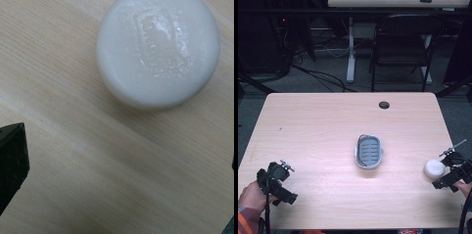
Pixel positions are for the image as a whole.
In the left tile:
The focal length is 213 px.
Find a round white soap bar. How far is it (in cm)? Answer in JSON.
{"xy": [158, 52], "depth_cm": 10.4}
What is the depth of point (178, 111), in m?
0.144
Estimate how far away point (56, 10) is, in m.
0.142
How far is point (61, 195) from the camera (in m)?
0.151
